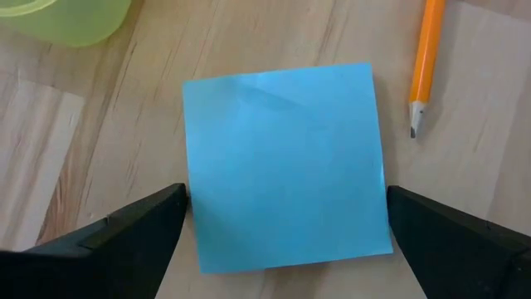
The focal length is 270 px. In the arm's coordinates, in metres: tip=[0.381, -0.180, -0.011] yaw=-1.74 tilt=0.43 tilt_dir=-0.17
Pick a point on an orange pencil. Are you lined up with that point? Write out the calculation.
Orange pencil: at (421, 67)
Going straight down, the gripper lands at: (292, 198)
Offset right in the picture ≈ 0.056 m
Offset up in the picture ≈ 0.055 m
Picture right, in the arm's axes = (cos(yaw), sin(yaw)) = (cos(-1.74), sin(-1.74)) = (-0.168, -0.986)
Picture up, in the arm's axes = (-sin(yaw), cos(yaw)) = (0.986, -0.168)
Move = offset right × picture right + offset up × picture up = 0.056 × (-0.168, -0.986) + 0.055 × (0.986, -0.168) = (0.045, -0.064) m
New position = tip + move = (0.381, -0.180) + (0.045, -0.064) = (0.426, -0.244) m
Length of the move = √(0.045² + (-0.064)²) = 0.078 m
Lined up (within 0.02 m)? 0.078 ≥ 0.02, so no
